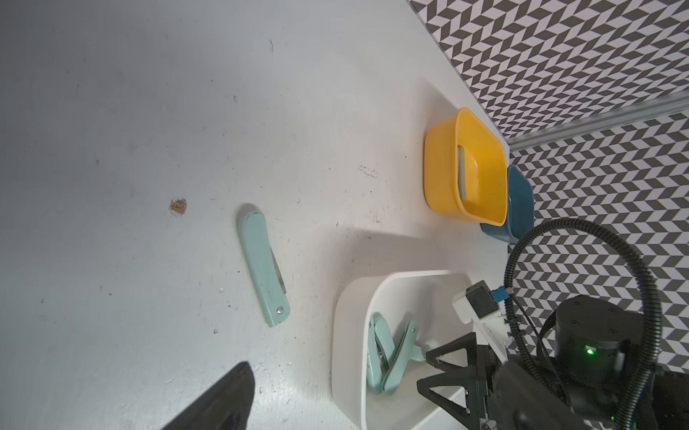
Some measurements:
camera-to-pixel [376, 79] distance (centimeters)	36.6
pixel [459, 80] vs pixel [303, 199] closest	pixel [303, 199]
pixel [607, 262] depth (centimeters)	60.2
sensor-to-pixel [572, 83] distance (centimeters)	55.0
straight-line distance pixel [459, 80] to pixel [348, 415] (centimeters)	62.3
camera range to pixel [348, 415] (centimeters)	24.4
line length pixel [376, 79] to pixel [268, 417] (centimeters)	40.6
